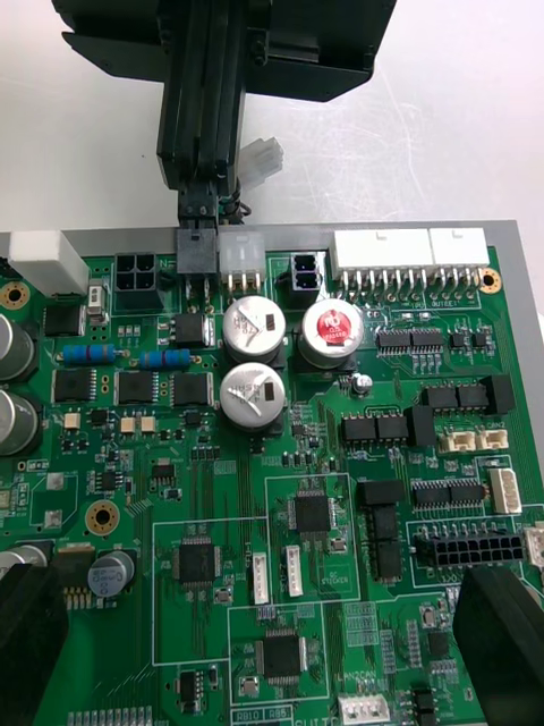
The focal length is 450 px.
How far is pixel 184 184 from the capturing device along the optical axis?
0.460 feet

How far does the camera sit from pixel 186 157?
0.444ft

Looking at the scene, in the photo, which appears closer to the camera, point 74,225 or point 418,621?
point 418,621

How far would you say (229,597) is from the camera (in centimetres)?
12.0

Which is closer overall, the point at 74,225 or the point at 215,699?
the point at 215,699

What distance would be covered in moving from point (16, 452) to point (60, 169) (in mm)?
271

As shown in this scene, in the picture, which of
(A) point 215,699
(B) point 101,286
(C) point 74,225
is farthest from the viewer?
(C) point 74,225

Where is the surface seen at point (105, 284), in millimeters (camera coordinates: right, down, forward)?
(-51, -26, 142)

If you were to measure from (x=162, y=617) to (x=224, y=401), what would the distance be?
6.0cm

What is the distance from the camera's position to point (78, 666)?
11.4 centimetres

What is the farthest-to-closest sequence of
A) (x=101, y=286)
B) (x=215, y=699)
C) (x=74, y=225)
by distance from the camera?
(x=74, y=225) > (x=101, y=286) > (x=215, y=699)

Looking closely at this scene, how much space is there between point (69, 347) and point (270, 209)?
0.747 ft

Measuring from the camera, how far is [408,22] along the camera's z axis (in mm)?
380

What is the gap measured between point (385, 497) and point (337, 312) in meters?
0.053

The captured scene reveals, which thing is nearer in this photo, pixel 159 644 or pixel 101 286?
pixel 159 644

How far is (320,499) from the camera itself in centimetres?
12.7

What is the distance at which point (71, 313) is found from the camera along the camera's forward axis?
13.7 cm

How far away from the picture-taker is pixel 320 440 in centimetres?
13.2

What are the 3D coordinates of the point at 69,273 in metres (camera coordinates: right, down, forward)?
(-0.056, -0.026, 0.126)

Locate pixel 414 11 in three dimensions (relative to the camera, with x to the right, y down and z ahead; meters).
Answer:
(0.129, -0.307, 0.384)

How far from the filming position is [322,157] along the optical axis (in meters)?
0.337

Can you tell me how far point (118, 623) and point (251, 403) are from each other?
0.068 m

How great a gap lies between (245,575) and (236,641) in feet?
0.054
